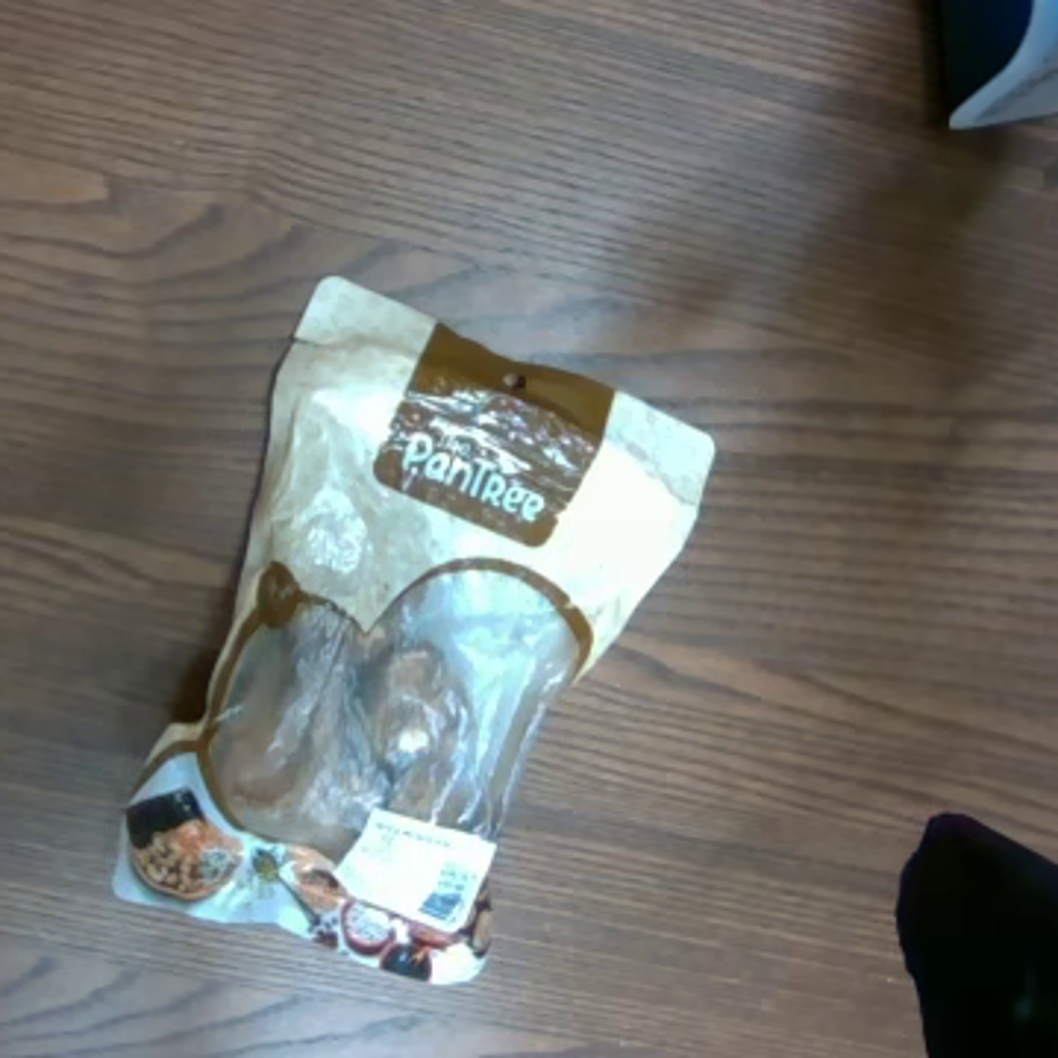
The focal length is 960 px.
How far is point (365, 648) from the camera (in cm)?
32.6
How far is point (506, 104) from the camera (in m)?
0.339
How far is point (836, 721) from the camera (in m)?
0.372
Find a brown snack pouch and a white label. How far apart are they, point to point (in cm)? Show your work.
Brown snack pouch: at (480, 486), depth ≈ 33.3 cm
White label: at (415, 868), depth ≈ 32.8 cm
Gap across the image ≈ 13.3 cm
Depth gap = 33.3 − 32.8 = 0.5 cm
Total distance = √(gap across the image² + depth gap²) = √(13.3² + 0.5²) = 13.3 cm
